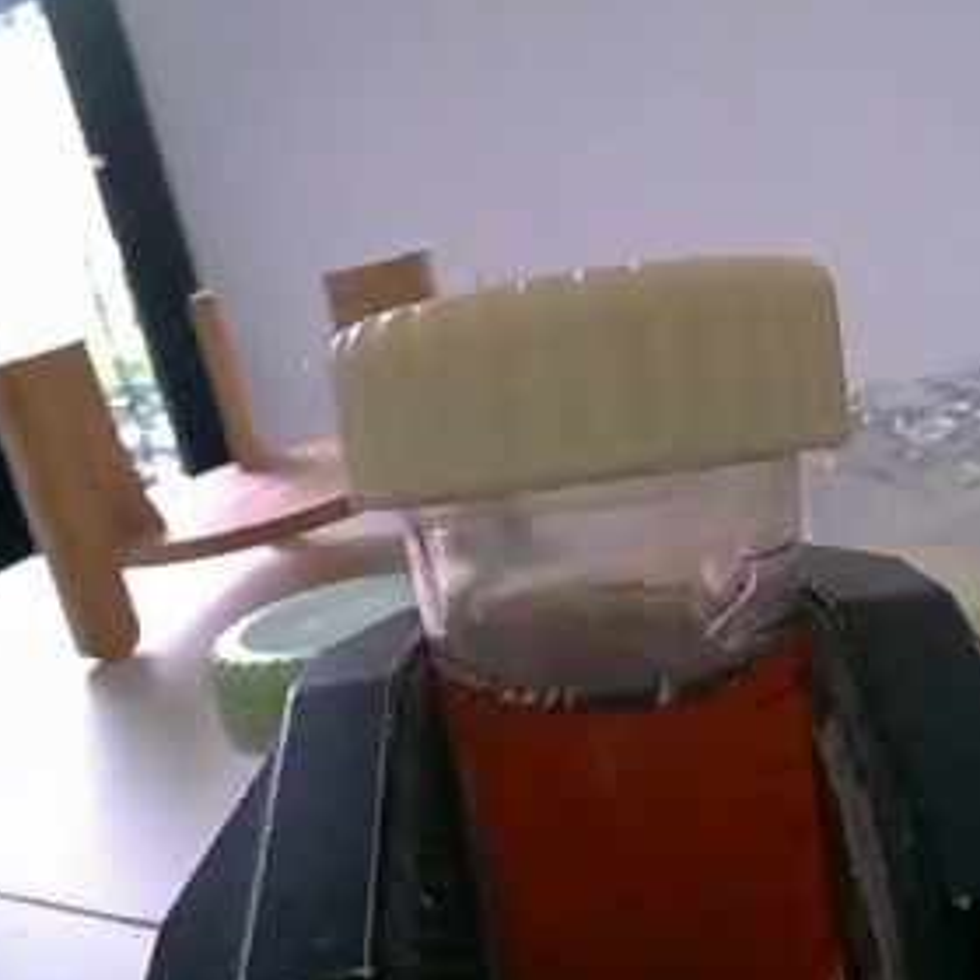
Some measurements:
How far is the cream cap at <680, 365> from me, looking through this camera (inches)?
Roughly 2.9 inches.

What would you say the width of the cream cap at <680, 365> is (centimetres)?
Around 1.1 centimetres, I'd say.

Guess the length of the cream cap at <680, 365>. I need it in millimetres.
About 28 millimetres, I think.

